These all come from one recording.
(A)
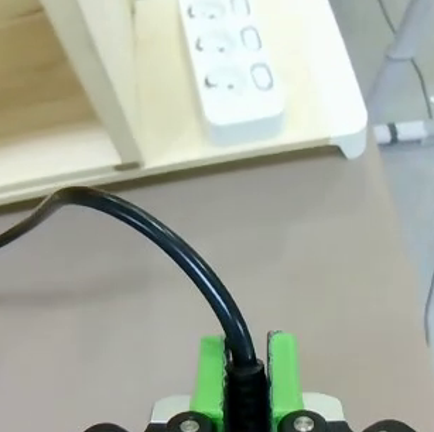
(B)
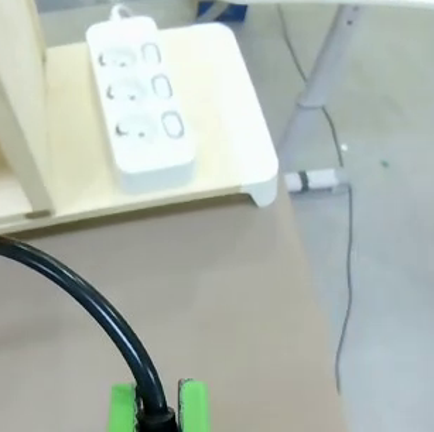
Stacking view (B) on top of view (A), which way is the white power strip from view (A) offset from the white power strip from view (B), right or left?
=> Right.
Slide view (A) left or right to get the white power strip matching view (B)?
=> Left.
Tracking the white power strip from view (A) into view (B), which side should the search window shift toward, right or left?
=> Left.
